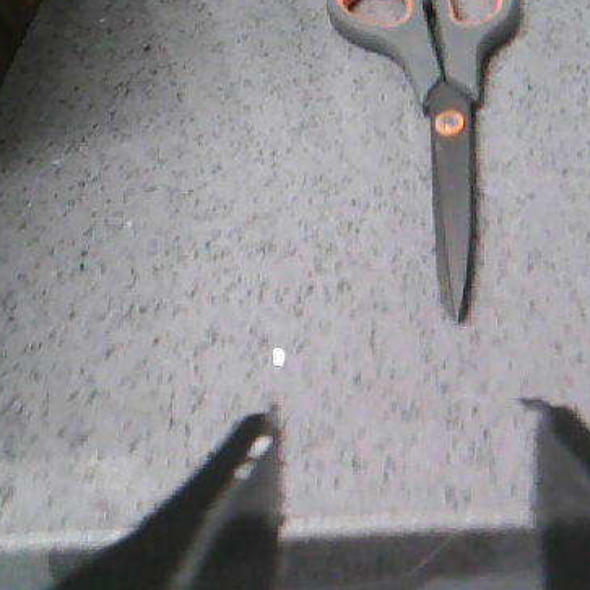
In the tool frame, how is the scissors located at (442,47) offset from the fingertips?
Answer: right 17 millimetres / up 35 millimetres / forward 229 millimetres
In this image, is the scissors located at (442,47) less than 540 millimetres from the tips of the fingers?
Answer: yes
